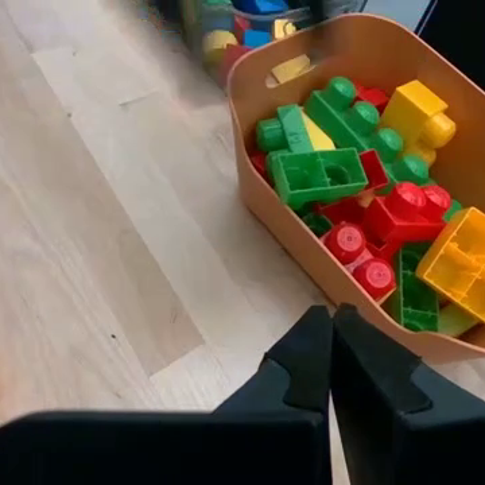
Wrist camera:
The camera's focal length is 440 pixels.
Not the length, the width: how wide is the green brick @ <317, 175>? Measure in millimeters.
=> It's about 37 millimeters across.
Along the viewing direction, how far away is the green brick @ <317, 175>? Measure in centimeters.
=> The camera is 32.2 centimeters from the green brick @ <317, 175>.
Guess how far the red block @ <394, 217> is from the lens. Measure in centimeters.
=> It's roughly 32.9 centimeters from the lens.
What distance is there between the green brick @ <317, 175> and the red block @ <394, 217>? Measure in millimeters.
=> Looks like 66 millimeters.
